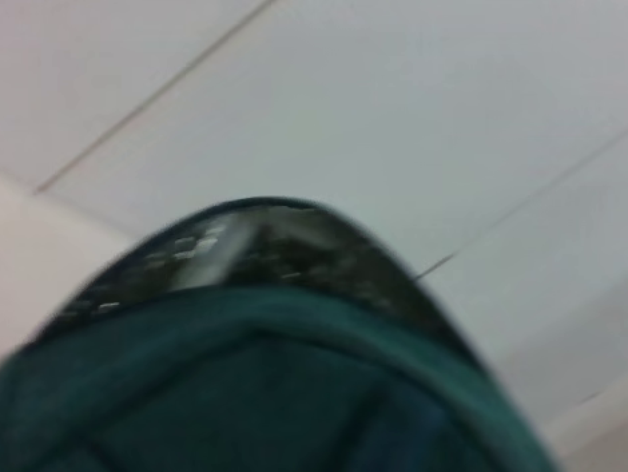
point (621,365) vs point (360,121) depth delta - 74 cm
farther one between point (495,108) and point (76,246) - point (495,108)
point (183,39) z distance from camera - 45 cm
